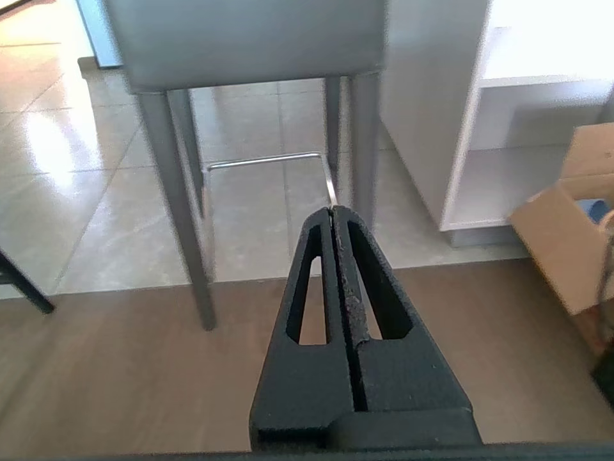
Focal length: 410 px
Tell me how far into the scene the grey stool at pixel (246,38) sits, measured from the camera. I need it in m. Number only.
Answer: 0.6
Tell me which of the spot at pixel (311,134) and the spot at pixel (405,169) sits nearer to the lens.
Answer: spot at pixel (405,169)
